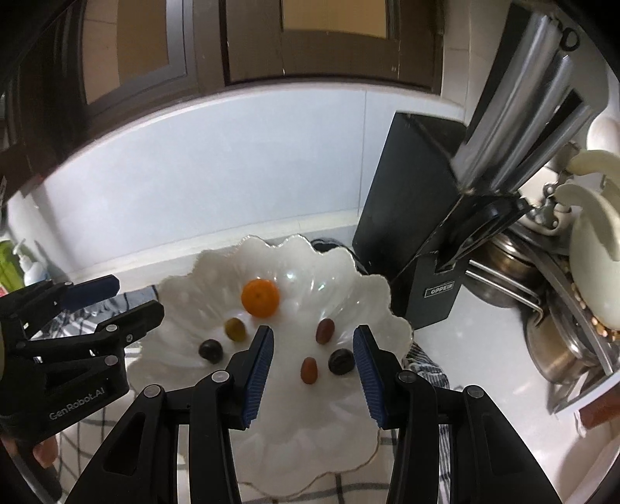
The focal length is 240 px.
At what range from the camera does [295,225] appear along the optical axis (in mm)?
356

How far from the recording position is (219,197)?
0.980ft

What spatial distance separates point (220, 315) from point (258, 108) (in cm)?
25.7

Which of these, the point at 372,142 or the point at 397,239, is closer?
the point at 397,239

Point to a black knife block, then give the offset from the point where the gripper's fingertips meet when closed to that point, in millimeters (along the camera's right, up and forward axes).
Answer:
[411,216], offset (83, 80, 62)

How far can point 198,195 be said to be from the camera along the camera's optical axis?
287mm

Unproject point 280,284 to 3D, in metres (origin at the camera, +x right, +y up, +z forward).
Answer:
(-0.042, -0.022, 0.301)

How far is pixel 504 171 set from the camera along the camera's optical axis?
11.9cm

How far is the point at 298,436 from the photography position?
0.598 feet

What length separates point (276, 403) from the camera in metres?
0.214

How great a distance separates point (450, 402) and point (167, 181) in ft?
1.142

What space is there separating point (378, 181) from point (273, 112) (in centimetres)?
14.9

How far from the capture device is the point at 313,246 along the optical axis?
32.3cm

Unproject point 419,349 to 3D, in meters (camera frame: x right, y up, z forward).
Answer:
(0.123, -0.096, 0.247)

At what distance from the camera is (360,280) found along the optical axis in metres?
0.265

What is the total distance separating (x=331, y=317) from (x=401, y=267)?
101 millimetres

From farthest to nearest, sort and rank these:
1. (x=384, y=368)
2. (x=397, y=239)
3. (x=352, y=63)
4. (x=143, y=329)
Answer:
1. (x=352, y=63)
2. (x=397, y=239)
3. (x=143, y=329)
4. (x=384, y=368)

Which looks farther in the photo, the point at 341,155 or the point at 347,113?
the point at 341,155
